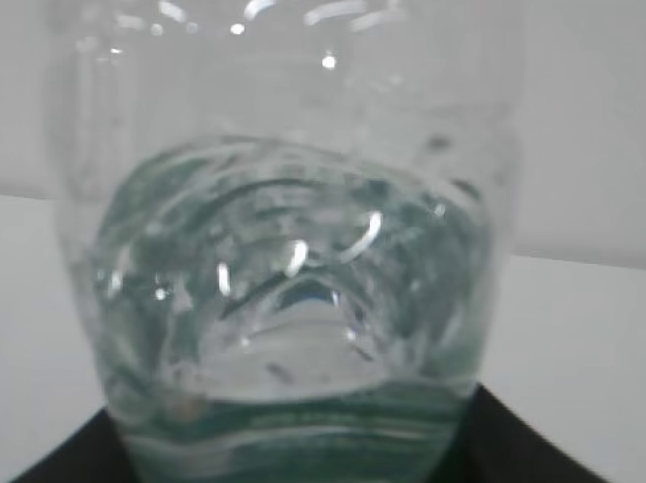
The surface at [3, 182] is how far from the camera, in cm? Answer: 56.9
Estimate the distance from the camera to the surface at [81, 378]. Give it in cm. Answer: 36.6
Next: the surface at [41, 481] or the surface at [566, 389], which is closer to the camera? Answer: surface at [41, 481]
Please compare the surface at [605, 368] and the surface at [624, 185] and say which is nearer to the camera. Answer: surface at [605, 368]
